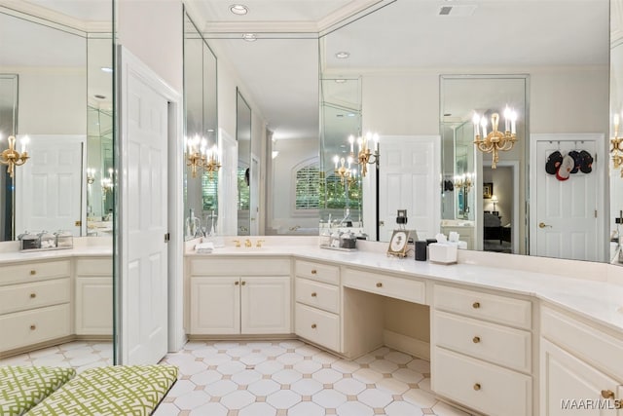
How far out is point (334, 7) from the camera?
3.17 metres

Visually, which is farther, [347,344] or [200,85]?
[200,85]

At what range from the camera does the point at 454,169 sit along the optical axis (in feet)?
8.73

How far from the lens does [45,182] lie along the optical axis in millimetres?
1367

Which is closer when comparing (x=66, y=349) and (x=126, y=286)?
(x=66, y=349)

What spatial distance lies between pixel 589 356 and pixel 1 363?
7.43 feet

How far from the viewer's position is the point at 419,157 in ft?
9.48

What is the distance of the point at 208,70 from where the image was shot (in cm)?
353

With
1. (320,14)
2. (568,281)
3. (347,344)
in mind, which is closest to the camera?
(568,281)

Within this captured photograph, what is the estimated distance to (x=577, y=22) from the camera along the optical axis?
201 cm

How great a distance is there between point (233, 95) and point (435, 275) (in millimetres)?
2840

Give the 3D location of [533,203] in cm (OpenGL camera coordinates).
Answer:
(143, 3, -217)

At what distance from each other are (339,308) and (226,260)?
1123mm

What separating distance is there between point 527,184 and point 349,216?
1.57 m

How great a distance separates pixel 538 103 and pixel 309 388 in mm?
2444

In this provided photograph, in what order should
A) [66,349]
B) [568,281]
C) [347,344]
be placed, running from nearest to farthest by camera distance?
[66,349] → [568,281] → [347,344]

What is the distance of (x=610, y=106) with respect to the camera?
1.91 m

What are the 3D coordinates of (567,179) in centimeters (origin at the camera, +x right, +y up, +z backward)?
(156, 17, -206)

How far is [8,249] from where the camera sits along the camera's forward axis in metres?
1.23

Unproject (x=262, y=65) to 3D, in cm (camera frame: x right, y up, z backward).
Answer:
(-54, 155, -369)

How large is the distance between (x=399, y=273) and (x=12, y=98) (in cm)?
216

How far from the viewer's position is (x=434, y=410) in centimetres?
209

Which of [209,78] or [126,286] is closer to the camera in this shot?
[126,286]
